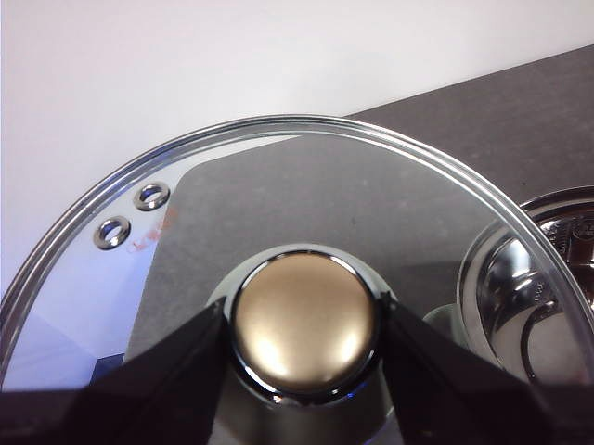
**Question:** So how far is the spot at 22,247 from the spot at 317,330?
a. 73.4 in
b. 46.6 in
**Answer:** b

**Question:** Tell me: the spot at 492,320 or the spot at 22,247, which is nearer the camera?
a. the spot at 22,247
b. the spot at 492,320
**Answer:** b

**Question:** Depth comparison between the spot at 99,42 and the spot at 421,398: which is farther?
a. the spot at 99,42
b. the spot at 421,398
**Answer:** a

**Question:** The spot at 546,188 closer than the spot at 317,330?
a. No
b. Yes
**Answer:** a

